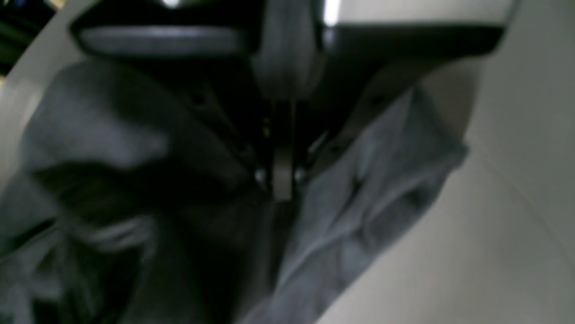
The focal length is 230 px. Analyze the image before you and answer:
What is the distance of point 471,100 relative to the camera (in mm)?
181

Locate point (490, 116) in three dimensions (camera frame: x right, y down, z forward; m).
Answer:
(0.153, -0.033, 0.181)

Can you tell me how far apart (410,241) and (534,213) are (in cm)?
9.8

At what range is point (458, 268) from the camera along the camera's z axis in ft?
0.58

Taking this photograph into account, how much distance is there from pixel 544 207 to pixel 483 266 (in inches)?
2.66

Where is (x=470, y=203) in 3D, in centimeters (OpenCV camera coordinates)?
(13.6, 3.1, 17.9)

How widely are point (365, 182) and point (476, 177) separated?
83 mm

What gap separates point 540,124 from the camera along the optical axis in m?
0.18

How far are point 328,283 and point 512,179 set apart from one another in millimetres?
159

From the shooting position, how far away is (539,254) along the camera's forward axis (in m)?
0.18

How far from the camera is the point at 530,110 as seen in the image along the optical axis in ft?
0.60

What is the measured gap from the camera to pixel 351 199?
173 millimetres

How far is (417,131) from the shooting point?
0.17 m

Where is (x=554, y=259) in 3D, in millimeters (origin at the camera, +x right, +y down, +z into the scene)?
(209, 77, 176)

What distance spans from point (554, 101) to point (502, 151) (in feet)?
0.21

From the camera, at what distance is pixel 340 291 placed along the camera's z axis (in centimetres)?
17.2

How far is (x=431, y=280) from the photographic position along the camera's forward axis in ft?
0.57

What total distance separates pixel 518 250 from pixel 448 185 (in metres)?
0.07
